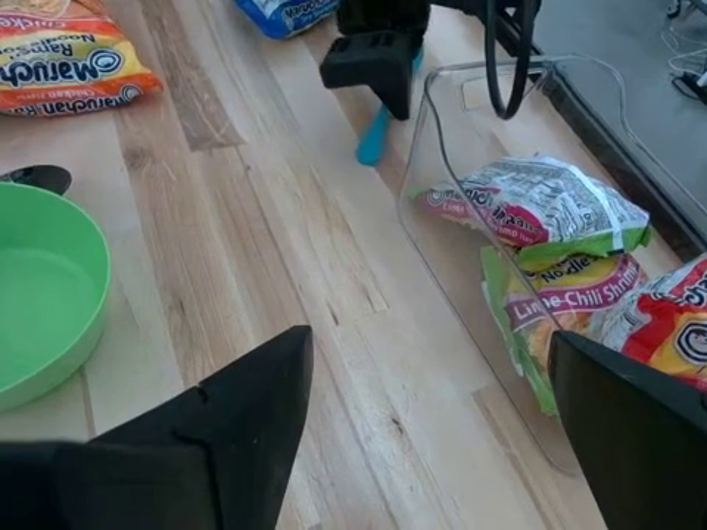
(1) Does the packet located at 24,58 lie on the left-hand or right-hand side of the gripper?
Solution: Left
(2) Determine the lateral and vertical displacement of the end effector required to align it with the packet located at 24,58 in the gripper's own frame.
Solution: Left: 249 millimetres, up: 76 millimetres
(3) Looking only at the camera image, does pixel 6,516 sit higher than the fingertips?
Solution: No
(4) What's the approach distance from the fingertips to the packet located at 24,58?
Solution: 242 millimetres
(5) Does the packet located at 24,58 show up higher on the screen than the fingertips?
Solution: Yes
